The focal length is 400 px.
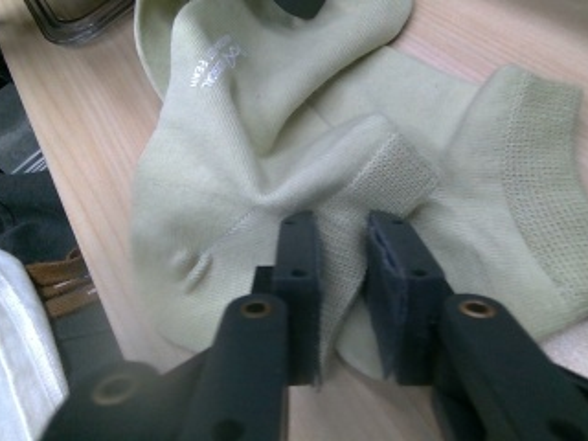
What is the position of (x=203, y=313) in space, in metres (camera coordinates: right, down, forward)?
(-0.023, 0.023, 0.101)

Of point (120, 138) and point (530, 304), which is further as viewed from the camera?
point (120, 138)

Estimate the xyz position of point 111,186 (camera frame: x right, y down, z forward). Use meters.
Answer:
(-0.073, -0.014, 0.161)

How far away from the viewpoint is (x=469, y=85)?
5.02 inches

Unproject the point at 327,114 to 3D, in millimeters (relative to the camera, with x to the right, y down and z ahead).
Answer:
(12, -37, 140)

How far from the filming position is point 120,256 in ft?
0.474

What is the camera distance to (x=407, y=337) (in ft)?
0.225

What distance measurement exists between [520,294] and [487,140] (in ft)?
0.150

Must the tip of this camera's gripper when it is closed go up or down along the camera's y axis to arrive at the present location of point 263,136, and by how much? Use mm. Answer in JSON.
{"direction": "up", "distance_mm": 32}

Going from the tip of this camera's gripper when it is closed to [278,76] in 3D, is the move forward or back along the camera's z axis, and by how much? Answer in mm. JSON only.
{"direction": "forward", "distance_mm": 27}

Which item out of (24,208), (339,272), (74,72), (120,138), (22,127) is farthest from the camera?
(22,127)

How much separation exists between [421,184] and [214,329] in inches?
2.39

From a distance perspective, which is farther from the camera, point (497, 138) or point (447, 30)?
point (447, 30)

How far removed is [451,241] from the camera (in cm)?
9.4

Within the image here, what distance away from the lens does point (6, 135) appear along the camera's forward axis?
4.357 ft

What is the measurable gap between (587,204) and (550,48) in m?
0.056

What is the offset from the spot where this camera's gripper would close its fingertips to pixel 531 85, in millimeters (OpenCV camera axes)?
(58, -46, 2)

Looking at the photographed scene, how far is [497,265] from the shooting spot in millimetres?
99

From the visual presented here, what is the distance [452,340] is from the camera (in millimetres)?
60

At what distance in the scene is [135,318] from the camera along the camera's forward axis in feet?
0.431

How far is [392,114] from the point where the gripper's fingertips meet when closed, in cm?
5.1

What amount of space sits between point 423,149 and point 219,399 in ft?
0.316

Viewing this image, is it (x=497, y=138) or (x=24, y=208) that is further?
(x=24, y=208)

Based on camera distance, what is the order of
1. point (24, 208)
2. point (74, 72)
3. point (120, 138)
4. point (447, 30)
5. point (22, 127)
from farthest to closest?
point (22, 127), point (24, 208), point (74, 72), point (120, 138), point (447, 30)

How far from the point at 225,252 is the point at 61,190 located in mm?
107

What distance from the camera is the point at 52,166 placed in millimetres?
177

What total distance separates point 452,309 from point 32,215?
0.305m
